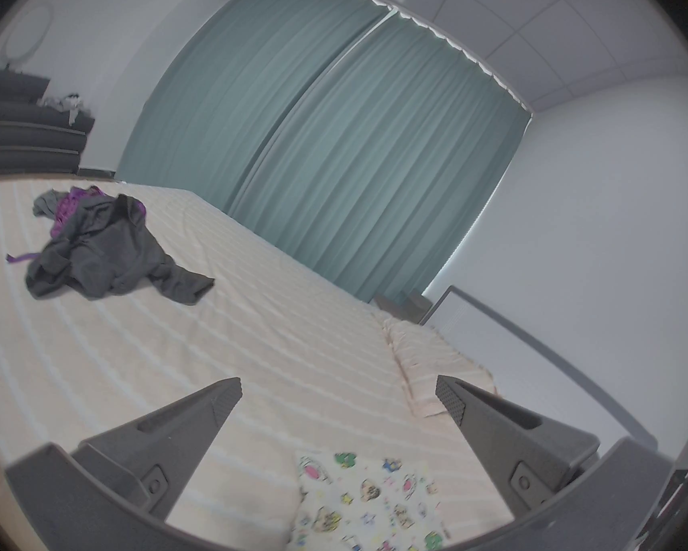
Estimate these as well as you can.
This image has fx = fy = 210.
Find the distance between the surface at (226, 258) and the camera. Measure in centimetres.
75.9 centimetres, roughly.
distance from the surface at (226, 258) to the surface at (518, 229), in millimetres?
roughly 1646 millimetres
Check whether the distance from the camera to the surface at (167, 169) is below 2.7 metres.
yes
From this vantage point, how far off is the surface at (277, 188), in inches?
It's 59.1 inches away.
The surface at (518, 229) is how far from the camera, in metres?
Roughly 1.093 metres.
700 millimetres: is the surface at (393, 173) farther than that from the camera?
yes
